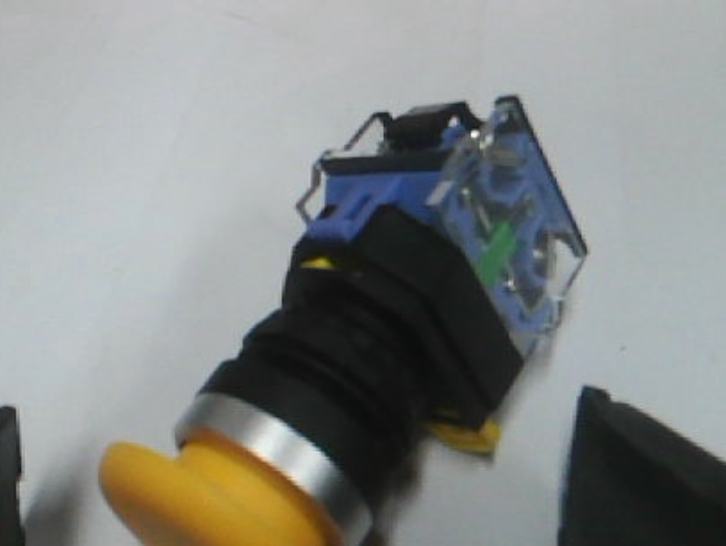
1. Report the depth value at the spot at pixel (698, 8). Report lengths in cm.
Around 21.9 cm.
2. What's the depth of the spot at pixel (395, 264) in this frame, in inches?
Depth: 4.7 in.
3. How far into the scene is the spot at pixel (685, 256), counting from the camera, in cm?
16.8 cm or so.
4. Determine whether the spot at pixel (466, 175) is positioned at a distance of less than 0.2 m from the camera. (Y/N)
Y
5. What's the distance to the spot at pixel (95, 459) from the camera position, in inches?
Its depth is about 5.8 in.
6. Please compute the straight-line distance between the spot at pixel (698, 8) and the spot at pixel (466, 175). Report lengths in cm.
I get 12.5 cm.
